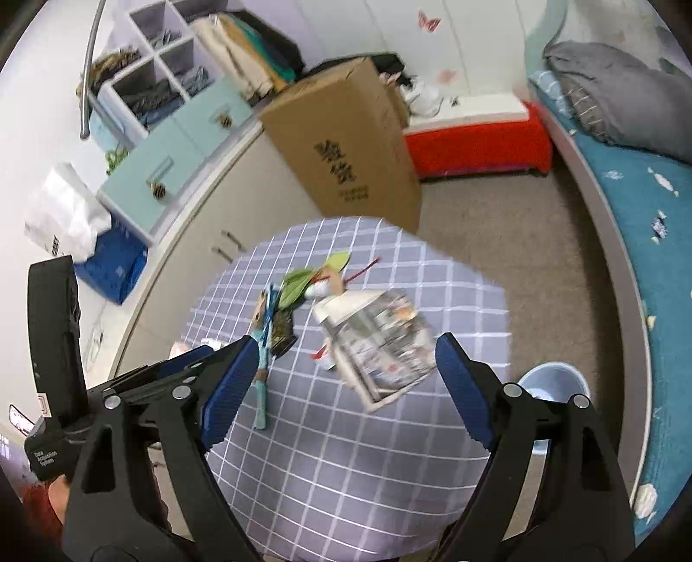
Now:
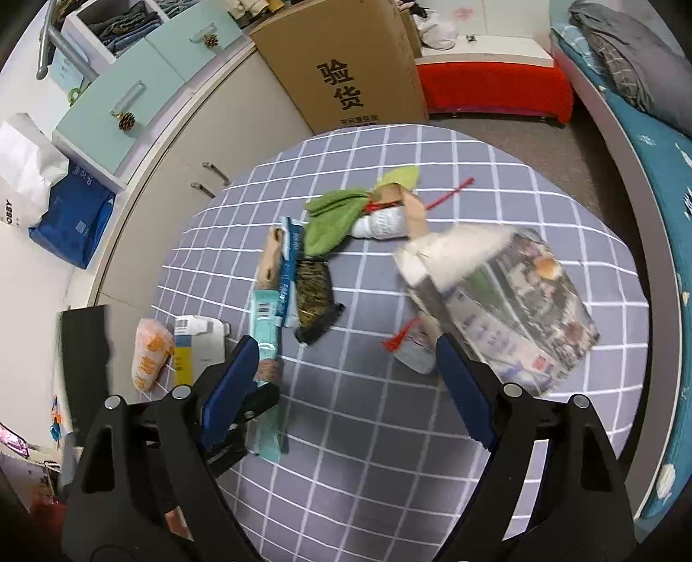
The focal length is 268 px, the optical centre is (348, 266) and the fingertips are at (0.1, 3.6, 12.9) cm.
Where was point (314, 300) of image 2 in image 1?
[280, 332]
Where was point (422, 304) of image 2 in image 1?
[327, 334]
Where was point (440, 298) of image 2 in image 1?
[335, 330]
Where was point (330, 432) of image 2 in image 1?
[283, 408]
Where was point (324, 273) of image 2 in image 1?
[289, 317]
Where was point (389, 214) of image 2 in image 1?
[323, 283]
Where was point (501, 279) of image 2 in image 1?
[371, 320]
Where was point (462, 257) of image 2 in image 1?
[347, 307]
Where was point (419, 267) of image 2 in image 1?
[324, 313]
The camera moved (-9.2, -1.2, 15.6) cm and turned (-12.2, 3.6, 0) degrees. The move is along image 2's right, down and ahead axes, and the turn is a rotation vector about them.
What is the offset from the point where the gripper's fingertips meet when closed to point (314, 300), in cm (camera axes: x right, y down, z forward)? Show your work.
Match in image 1: (280, 332)
Lens distortion: too large to triangulate
Depth ≈ 21.5 cm
Right of the camera = (x - centre x) × depth / focal length = (314 - 348) × 21.5 / 268 = -2.7 cm
Down from the camera = (y - centre y) × depth / focal length = (300 - 266) × 21.5 / 268 = 2.7 cm
From the fingertips = (right, down, depth) - fingertips = (-2.7, 2.7, 21.5) - (0.1, 3.6, 12.9) = (-2.8, -0.9, 8.6) cm
Between the fingers? no
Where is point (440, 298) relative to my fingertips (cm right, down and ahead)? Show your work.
Match in image 1: (335, 330)
Lens distortion: small
Without the rotation = (335, 330) rotated by (12.2, -3.6, 0) degrees = (319, 272)
Parallax in x = 319 - 440 = -121 px
Pixels from centre = 319 - 348 = -29 px
Depth = (focal length × move right - pixels from centre × move ahead) / parallax = (268 × (-9.2) - (-29) × 15.6) / (-121) = (-2465.6 - (-452.4)) / (-121) = -2013.2 / (-121) = 16.6 cm
Right of the camera ≈ 6.0 cm
Down from the camera ≈ 2.1 cm
From the fingertips = (right, down, depth) - fingertips = (6.0, 2.1, 16.6) - (0.1, 3.6, 12.9) = (5.9, -1.5, 3.7) cm
Between the fingers? no
